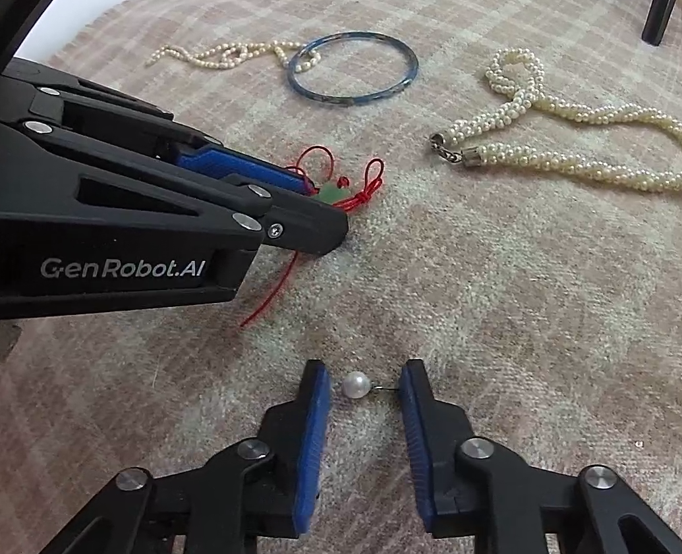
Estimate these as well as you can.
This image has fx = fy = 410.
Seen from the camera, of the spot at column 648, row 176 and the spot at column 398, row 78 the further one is the spot at column 398, row 78.
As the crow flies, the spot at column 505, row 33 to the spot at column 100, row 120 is 219 mm.
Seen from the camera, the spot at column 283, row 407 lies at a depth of 98 mm.
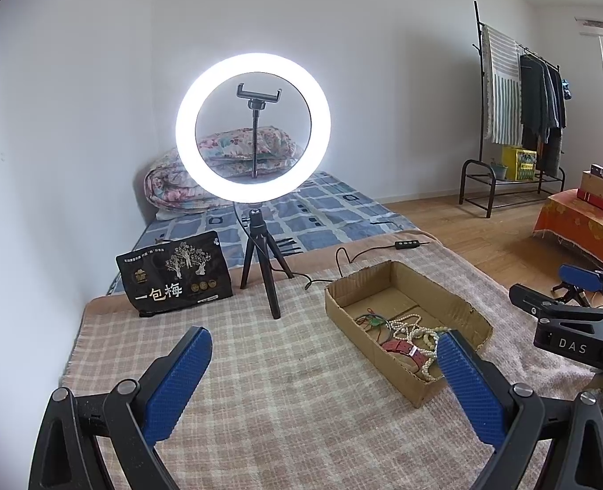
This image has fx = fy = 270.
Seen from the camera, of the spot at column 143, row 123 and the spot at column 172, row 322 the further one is the spot at column 143, row 123.
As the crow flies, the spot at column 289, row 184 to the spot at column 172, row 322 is 360 mm.
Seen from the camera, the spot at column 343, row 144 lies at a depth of 1703 mm.
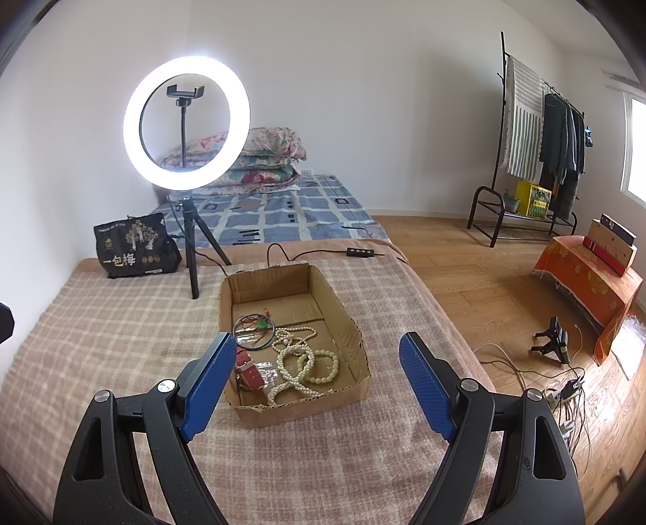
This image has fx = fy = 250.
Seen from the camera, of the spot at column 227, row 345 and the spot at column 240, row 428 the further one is the spot at column 240, row 428.
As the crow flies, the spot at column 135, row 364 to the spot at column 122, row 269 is 313 mm.
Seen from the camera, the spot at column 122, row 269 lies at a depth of 485 mm.
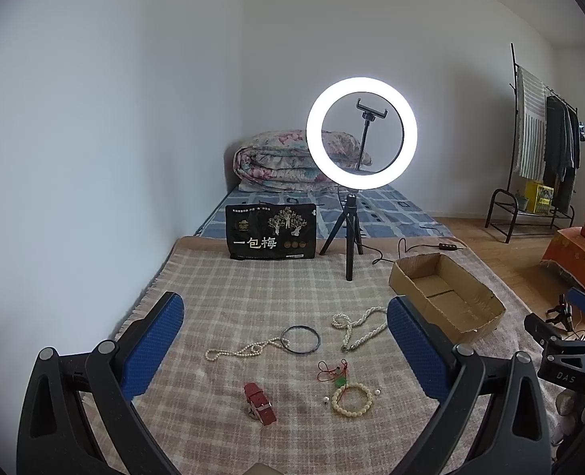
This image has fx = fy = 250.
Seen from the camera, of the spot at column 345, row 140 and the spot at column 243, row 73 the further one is the spot at column 243, row 73.
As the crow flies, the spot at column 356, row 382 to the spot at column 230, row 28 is 1582 mm.
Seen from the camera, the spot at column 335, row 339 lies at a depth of 410 mm.
